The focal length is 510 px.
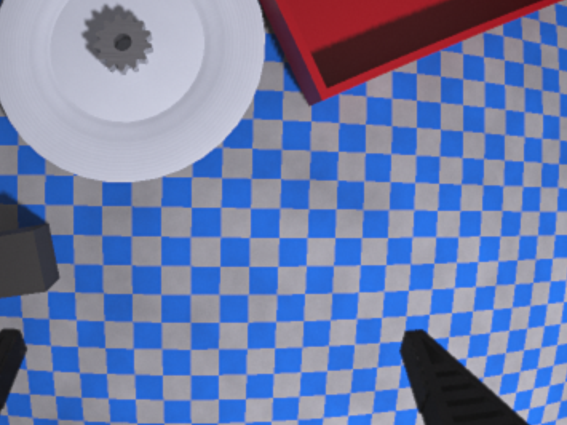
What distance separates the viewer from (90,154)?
0.349 metres

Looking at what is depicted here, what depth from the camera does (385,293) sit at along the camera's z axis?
0.416 metres

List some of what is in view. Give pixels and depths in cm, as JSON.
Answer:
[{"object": "gear", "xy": [118, 34], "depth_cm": 33.5}, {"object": "block", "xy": [19, 261], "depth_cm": 31.7}, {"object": "plate", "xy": [178, 75], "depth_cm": 36.3}]

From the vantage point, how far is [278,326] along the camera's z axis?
401 mm

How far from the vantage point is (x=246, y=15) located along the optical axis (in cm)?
36.0

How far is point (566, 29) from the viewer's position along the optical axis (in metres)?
0.430
